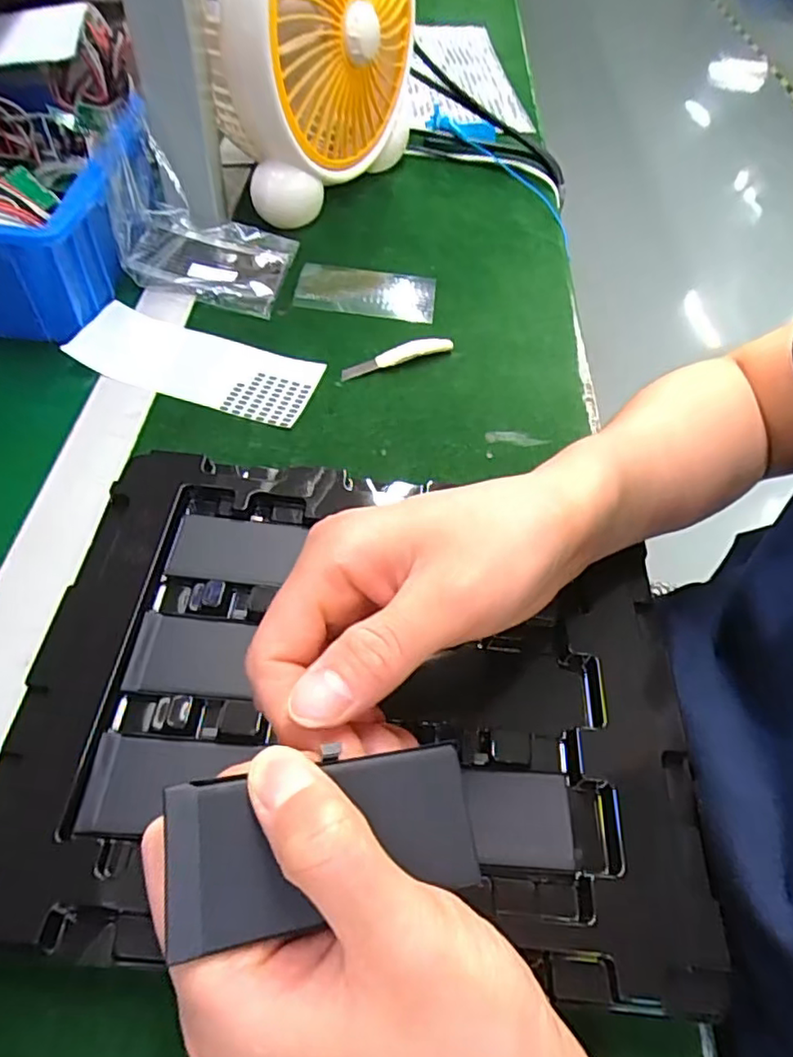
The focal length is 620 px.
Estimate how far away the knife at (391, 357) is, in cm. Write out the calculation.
Opposite edges: (340, 373), (452, 341)
True size across the line of sight ~ 8.3 cm
Apparent size = sqrt((452 - 340)**2 + (373 - 341)**2) = 116 px
Distance = focal length * true size / apparent size = 620 * 8.3 / 116 = 44.4 cm
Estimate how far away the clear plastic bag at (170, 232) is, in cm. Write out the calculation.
Opposite edges: (102, 153), (273, 306)
True size across the line of sight ~ 16.9 cm
Apparent size = sqrt((273 - 102)**2 + (306 - 153)**2) = 229 px
Distance = focal length * true size / apparent size = 620 * 16.9 / 229 = 45.8 cm
